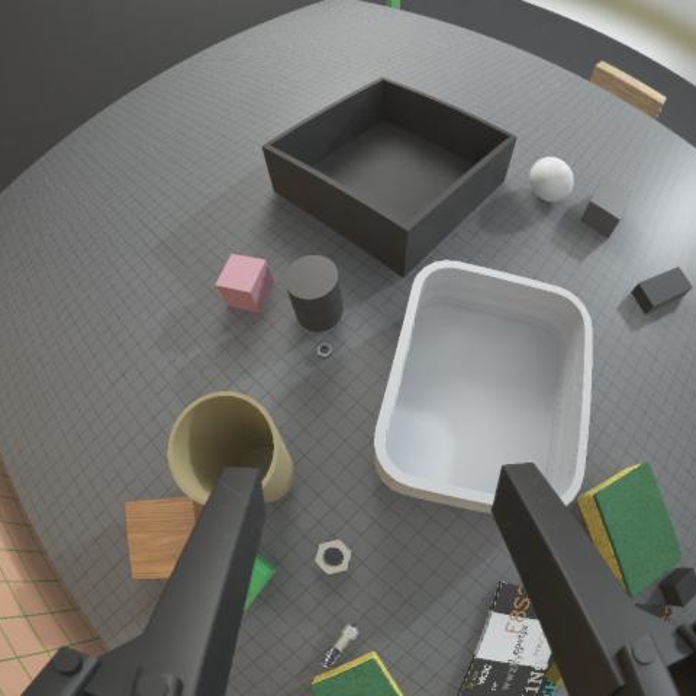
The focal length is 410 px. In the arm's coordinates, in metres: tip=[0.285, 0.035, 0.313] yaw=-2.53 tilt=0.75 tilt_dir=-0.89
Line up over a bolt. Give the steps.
Bolt: pixel (341, 643)
Going straight down, the gripper lands at: (375, 516)
Gap right in the image ≈ -0.027 m
Gap up in the image ≈ -0.107 m
Image right, in the arm's axes = (cos(yaw), sin(yaw)) = (cos(-2.53), sin(-2.53)) = (-0.819, -0.574)
Image up, in the arm's axes = (-sin(yaw), cos(yaw)) = (0.574, -0.819)
Move = gap right × image right + gap up × image up = -0.027 × (-0.819, -0.574) + (-0.107) × (0.574, -0.819) = (-0.039, 0.103) m
Goal = tip + move = (0.285, 0.035) + (-0.039, 0.103) = (0.246, 0.138) m
Distance to move = √((-0.039)² + 0.103²) = 0.110 m
Lined up already (within 0.02 m)? 0.110 ≥ 0.02, so no
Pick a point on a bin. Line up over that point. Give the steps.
Bin: pixel (485, 386)
Going straight down, the gripper lands at: (375, 516)
Gap right in the image ≈ 0.101 m
Gap up in the image ≈ 0.111 m
Image right, in the arm's axes = (cos(yaw), sin(yaw)) = (cos(-2.53), sin(-2.53)) = (-0.819, -0.574)
Image up, in the arm's axes = (-sin(yaw), cos(yaw)) = (0.574, -0.819)
Move = gap right × image right + gap up × image up = 0.101 × (-0.819, -0.574) + 0.111 × (0.574, -0.819) = (-0.019, -0.149) m
Goal = tip + move = (0.285, 0.035) + (-0.019, -0.149) = (0.266, -0.114) m
Distance to move = √((-0.019)² + (-0.149)²) = 0.150 m
Lined up already (within 0.02 m)? 0.150 ≥ 0.02, so no
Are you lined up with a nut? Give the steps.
Nut: pixel (325, 564)
Going straight down, the gripper lands at: (375, 516)
Gap right in the image ≈ -0.040 m
Gap up in the image ≈ -0.040 m
Image right, in the arm's axes = (cos(yaw), sin(yaw)) = (cos(-2.53), sin(-2.53)) = (-0.819, -0.574)
Image up, in the arm's axes = (-sin(yaw), cos(yaw)) = (0.574, -0.819)
Move = gap right × image right + gap up × image up = -0.040 × (-0.819, -0.574) + (-0.040) × (0.574, -0.819) = (0.010, 0.056) m
Goal = tip + move = (0.285, 0.035) + (0.010, 0.056) = (0.295, 0.091) m
Distance to move = √(0.010² + 0.056²) = 0.057 m
Lined up (within 0.02 m)? 0.057 ≥ 0.02, so no
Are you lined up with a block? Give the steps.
Block: pixel (245, 283)
Going straight down, the gripper lands at: (375, 516)
Gap right in the image ≈ -0.118 m
Gap up in the image ≈ 0.206 m
Image right, in the arm's axes = (cos(yaw), sin(yaw)) = (cos(-2.53), sin(-2.53)) = (-0.819, -0.574)
Image up, in the arm's axes = (-sin(yaw), cos(yaw)) = (0.574, -0.819)
Move = gap right × image right + gap up × image up = -0.118 × (-0.819, -0.574) + 0.206 × (0.574, -0.819) = (0.215, -0.101) m
Goal = tip + move = (0.285, 0.035) + (0.215, -0.101) = (0.500, -0.066) m
Distance to move = √(0.215² + (-0.101)²) = 0.238 m
Lined up (within 0.02 m)? 0.238 ≥ 0.02, so no
